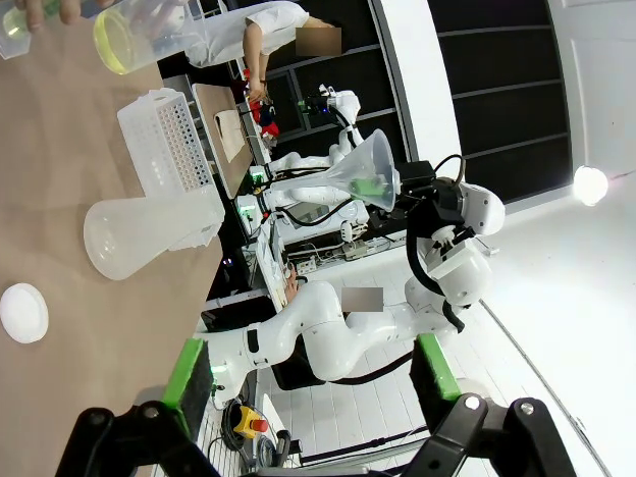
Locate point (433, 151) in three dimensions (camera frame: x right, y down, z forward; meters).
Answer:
(1.498, -1.129, 4.530)

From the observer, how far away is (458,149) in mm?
4544

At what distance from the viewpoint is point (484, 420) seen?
3.64 inches

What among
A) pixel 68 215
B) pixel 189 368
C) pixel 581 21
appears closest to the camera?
pixel 189 368

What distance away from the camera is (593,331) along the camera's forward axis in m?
2.723

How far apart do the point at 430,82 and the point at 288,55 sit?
5.806 feet

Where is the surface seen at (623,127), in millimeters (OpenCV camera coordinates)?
(4253, -1551, 3686)

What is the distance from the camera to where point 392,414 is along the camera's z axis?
109.14 inches

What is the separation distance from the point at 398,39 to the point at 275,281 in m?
3.374

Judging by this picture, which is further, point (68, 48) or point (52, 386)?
point (68, 48)

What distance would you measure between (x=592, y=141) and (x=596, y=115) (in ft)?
1.446

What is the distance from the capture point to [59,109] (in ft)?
1.206

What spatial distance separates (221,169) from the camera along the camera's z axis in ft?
5.604

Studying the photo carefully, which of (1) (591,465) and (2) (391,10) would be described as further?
(2) (391,10)

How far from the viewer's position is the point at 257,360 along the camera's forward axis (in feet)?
2.785

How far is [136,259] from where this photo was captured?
17.44 inches

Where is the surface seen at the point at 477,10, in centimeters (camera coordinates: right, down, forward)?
(210.7, -300.2, 388.6)

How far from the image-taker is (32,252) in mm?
283

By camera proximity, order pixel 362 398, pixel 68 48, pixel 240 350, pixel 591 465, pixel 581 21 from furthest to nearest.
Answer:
1. pixel 581 21
2. pixel 362 398
3. pixel 591 465
4. pixel 240 350
5. pixel 68 48

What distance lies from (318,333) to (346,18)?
434.4cm

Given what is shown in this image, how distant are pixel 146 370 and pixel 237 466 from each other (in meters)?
0.649

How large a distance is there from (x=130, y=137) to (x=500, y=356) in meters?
3.323

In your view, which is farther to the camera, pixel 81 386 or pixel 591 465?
pixel 591 465
